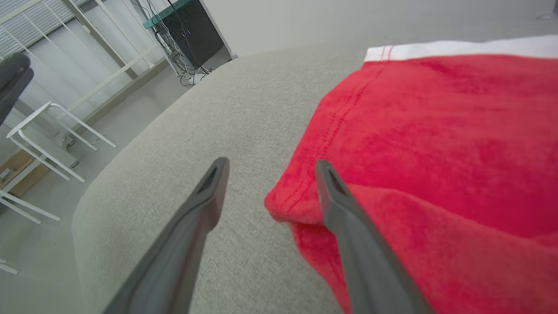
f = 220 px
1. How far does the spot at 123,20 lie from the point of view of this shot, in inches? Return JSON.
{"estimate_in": 100.3}
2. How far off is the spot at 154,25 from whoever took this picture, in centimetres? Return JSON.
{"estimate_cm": 163.6}
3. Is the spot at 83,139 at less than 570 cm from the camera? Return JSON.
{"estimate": true}
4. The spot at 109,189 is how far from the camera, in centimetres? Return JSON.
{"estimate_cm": 32.5}
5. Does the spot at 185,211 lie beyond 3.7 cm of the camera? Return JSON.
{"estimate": true}
